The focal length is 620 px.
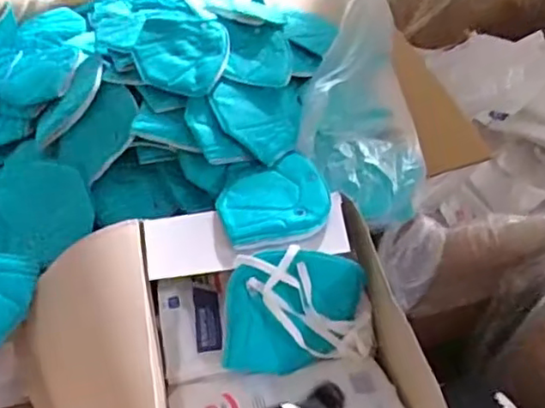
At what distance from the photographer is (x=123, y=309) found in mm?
482

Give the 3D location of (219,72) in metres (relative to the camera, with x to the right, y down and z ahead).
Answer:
(-0.056, -0.138, 0.649)

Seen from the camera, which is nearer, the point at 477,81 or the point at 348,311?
the point at 348,311

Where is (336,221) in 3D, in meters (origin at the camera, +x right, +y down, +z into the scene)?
(0.059, 0.016, 0.571)

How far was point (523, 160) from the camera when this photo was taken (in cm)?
81.6

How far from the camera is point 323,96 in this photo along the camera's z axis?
0.64 meters

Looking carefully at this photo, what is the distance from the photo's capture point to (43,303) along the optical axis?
578mm

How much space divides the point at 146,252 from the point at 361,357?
20.7 centimetres

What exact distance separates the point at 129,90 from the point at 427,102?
348mm

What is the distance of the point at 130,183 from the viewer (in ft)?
2.10

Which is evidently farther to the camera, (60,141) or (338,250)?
(60,141)

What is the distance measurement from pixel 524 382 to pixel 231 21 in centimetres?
49.5

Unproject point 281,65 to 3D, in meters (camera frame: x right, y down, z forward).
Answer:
(0.009, -0.152, 0.679)

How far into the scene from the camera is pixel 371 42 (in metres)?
0.71

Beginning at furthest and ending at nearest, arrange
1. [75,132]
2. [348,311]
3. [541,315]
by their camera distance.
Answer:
[75,132], [541,315], [348,311]

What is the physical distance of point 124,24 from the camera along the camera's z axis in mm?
736

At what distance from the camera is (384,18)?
0.73 m

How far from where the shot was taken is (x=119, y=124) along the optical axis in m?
0.64

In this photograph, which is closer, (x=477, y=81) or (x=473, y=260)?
(x=473, y=260)

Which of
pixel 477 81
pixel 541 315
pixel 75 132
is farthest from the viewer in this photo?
pixel 477 81

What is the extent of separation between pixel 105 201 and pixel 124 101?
0.11m

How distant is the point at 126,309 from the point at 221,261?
0.09 m

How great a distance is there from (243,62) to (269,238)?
0.23 meters
